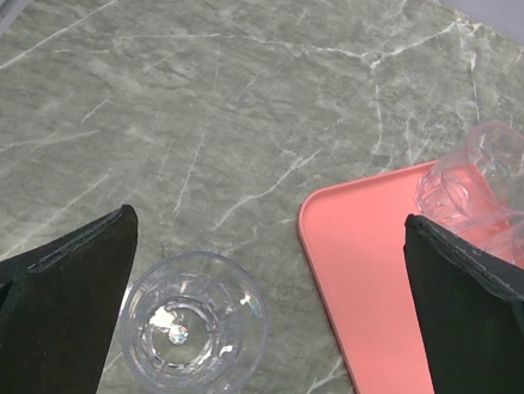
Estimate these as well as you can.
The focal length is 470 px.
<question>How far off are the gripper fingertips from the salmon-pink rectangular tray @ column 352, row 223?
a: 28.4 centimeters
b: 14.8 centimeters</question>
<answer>a</answer>
